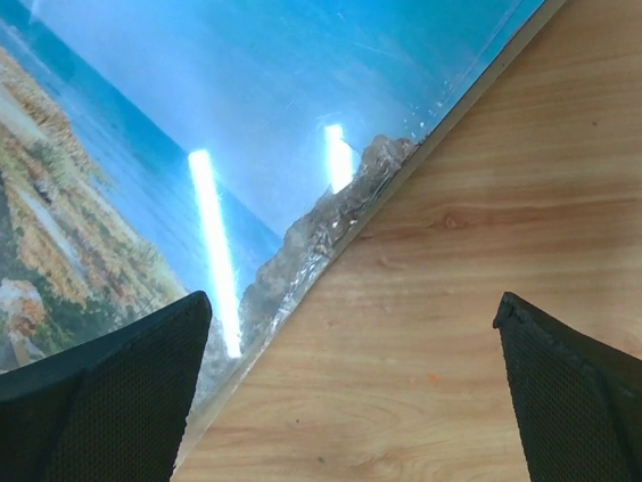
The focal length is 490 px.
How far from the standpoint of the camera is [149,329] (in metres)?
0.12

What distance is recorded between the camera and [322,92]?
16.6cm

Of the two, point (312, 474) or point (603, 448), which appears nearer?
point (603, 448)

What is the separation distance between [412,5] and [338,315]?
11.5 centimetres

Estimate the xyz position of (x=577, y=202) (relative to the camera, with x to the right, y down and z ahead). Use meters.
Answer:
(0.082, -0.012, 0.148)

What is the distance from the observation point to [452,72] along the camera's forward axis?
0.15 m

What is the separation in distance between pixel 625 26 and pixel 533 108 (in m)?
0.03

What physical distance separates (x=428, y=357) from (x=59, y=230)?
0.567 ft

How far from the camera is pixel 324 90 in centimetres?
16.5

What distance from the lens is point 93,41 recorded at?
193 millimetres

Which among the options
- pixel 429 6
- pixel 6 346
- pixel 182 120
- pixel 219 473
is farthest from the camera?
pixel 6 346

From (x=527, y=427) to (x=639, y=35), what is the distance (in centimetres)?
11.1

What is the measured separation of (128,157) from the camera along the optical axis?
20.5 cm

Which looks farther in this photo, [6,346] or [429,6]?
[6,346]

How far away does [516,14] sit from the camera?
13.7cm

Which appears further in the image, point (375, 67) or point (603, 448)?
point (375, 67)

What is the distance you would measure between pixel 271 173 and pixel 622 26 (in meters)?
0.12

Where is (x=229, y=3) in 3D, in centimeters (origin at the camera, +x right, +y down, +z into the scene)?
(-3.0, -8.0, 16.8)

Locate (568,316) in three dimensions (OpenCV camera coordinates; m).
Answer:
(0.086, 0.026, 0.161)

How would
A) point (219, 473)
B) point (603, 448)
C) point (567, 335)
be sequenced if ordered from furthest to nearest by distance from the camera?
point (219, 473) > point (567, 335) > point (603, 448)

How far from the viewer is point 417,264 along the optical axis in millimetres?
177

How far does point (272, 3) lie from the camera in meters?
0.16
